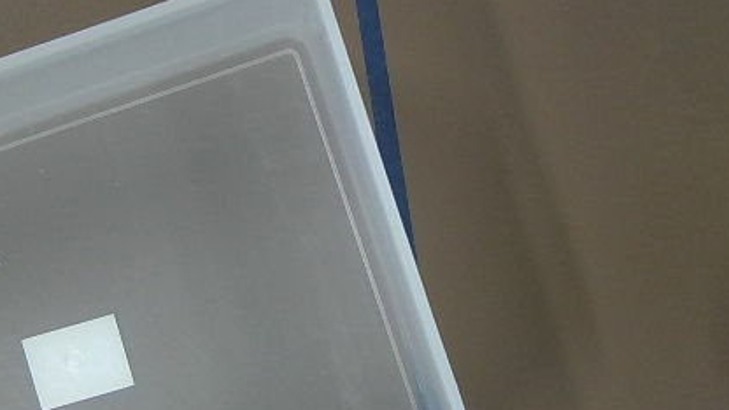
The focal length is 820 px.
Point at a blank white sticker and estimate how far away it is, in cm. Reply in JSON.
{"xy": [76, 367], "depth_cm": 37.9}
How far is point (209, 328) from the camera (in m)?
0.379
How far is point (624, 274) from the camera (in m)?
0.383
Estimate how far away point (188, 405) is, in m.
0.380
